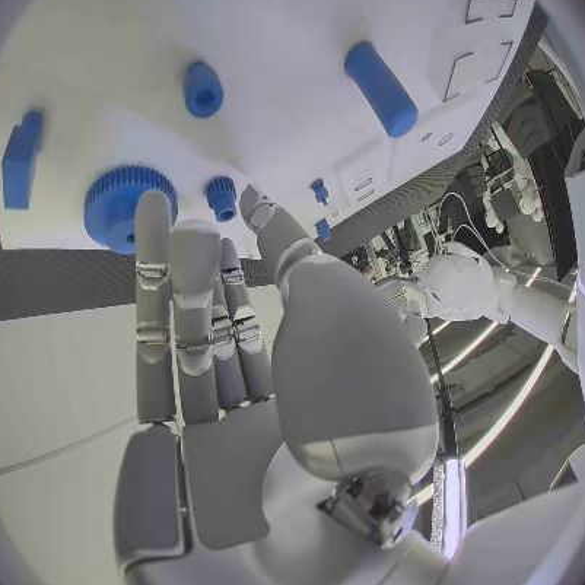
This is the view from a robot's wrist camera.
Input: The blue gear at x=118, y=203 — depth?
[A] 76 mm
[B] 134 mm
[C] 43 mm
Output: [A] 76 mm
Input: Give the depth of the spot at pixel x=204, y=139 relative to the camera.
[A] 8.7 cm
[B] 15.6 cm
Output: [A] 8.7 cm
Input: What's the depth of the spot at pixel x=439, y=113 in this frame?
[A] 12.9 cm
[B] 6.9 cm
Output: [A] 12.9 cm
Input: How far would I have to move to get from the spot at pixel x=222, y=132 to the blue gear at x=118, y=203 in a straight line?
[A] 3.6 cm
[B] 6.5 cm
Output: [B] 6.5 cm
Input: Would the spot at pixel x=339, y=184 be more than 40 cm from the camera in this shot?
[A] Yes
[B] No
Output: [B] No
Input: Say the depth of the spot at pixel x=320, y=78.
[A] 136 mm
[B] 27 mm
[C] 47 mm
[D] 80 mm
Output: [D] 80 mm
